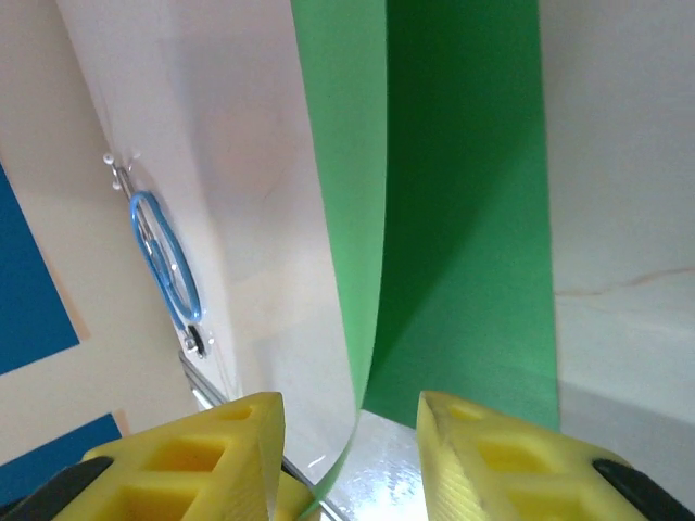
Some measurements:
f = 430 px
The paper located at [467, 217] - right of the hand or not? (yes/no) yes
How far in the gripper's pointing direction does the paper located at [467, 217] lie beyond the fingertips? Roughly is fine. Say it as you would aloud. two inches
